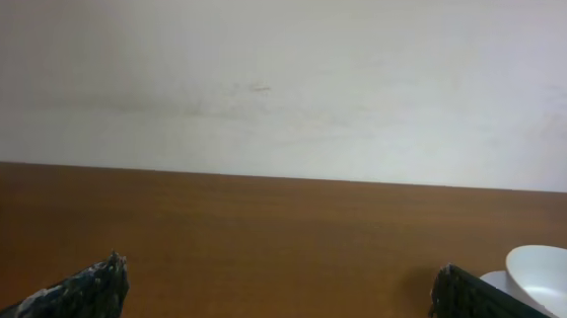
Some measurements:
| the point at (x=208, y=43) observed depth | 22.2 inches |
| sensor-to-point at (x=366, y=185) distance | 25.0 inches |
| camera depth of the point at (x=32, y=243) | 16.5 inches |
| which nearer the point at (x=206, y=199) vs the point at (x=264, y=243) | The point at (x=264, y=243) |
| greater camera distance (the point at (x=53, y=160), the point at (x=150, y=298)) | The point at (x=53, y=160) |
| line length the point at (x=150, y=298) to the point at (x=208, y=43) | 16.1 inches |
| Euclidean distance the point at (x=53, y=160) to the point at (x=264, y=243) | 18.9 inches |
